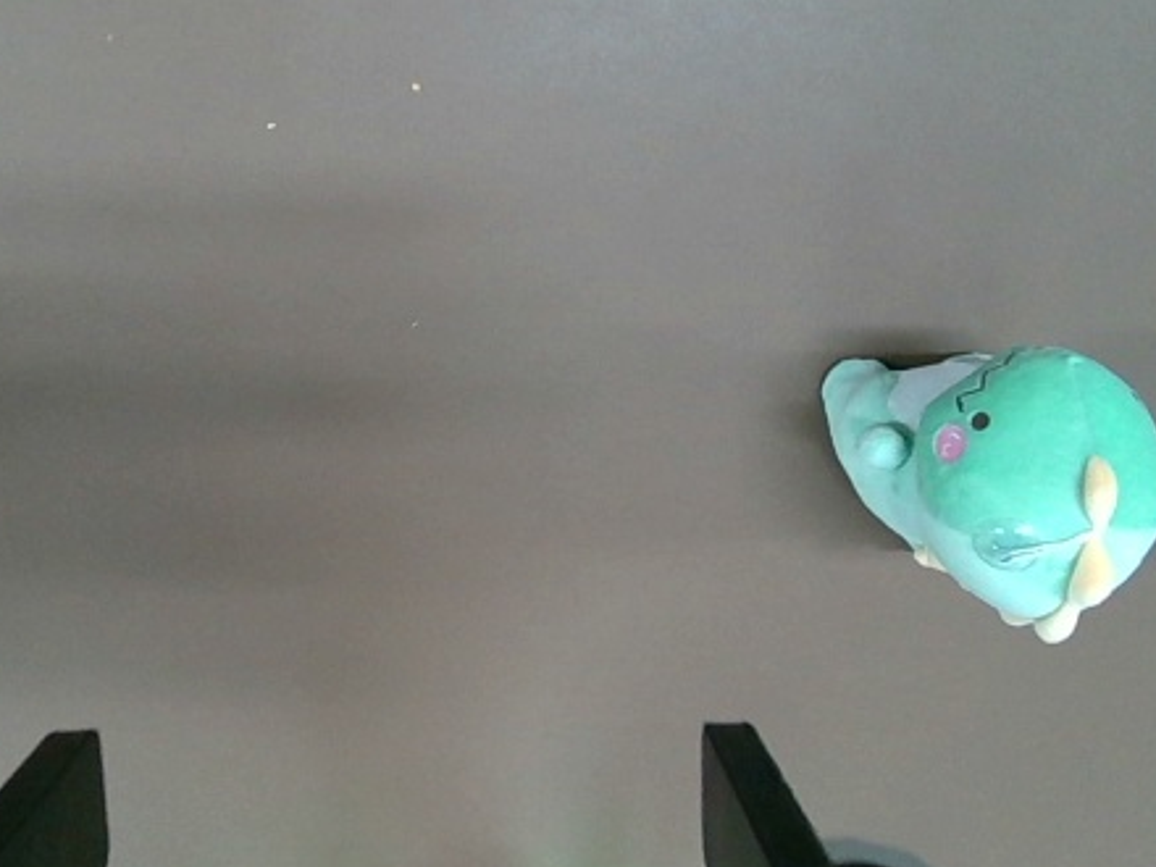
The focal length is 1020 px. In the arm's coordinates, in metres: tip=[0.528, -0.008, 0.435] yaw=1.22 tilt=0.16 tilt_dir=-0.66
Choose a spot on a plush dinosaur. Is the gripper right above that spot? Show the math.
Plush dinosaur: pixel (1018, 468)
Where the gripper would land: (482, 274)
Offset right in the picture ≈ 0.234 m
Offset up in the picture ≈ -0.057 m
Picture right, in the arm's axes = (cos(yaw), sin(yaw)) = (cos(1.22), sin(1.22)) = (0.344, 0.939)
Picture up, in the arm's axes = (-sin(yaw), cos(yaw)) = (-0.939, 0.344)
Move = offset right × picture right + offset up × picture up = 0.234 × (0.344, 0.939) + (-0.057) × (-0.939, 0.344) = (0.134, 0.200) m
Target = tip + move = (0.528, -0.008) + (0.134, 0.200) = (0.662, 0.192) m
Length of the move = √(0.134² + 0.200²) = 0.241 m
Lined up (within 0.02 m)? 0.241 ≥ 0.02, so no
